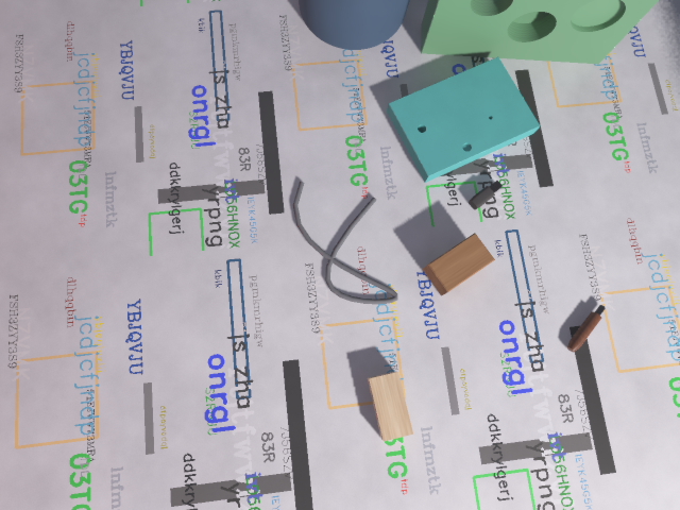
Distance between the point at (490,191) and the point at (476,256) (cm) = 7.2
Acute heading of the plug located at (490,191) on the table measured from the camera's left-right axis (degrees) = 38
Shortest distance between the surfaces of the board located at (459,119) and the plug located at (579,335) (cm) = 17.5
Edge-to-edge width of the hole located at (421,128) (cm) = 0.8
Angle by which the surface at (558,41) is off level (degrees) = 90
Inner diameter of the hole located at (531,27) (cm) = 4.3
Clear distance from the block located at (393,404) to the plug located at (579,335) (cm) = 15.7
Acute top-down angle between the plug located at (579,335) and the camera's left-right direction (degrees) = 49
